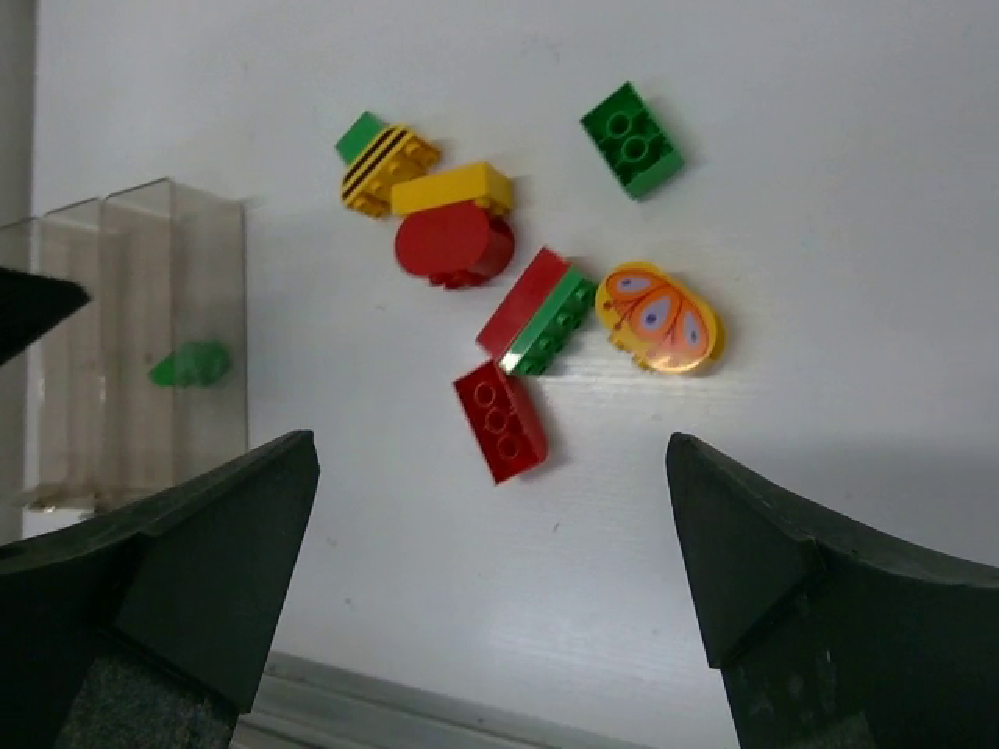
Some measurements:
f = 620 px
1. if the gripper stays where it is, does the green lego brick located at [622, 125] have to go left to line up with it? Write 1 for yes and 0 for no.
1
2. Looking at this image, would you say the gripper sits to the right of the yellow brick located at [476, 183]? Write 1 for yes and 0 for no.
1
